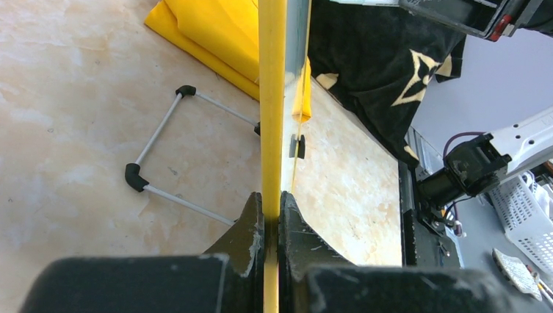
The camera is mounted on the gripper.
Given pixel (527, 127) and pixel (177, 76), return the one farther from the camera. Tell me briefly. Probably pixel (527, 127).
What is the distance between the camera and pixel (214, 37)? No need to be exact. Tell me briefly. Looks like 41 cm.
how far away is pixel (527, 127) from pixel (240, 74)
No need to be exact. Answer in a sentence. It's about 47 cm.
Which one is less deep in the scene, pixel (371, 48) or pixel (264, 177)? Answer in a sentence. Pretty sure it's pixel (264, 177).
